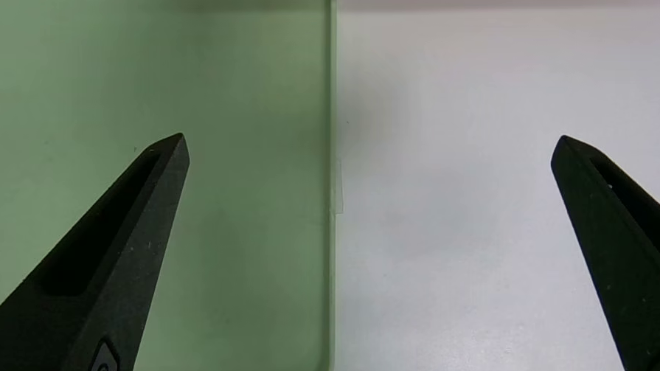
In the real scene, the tabletop at pixel (514,88) and the point at (445,19) are separated by 0.058 m, point to point.
The point at (445,19) lies at roughly 0.284 m from the camera.
The tabletop at pixel (514,88) sits 0.279 m from the camera.
The estimated depth of the point at (392,1) from the camera is 0.287 m.
The distance separating the point at (329,63) and the point at (253,162) is roughly 0.074 m.
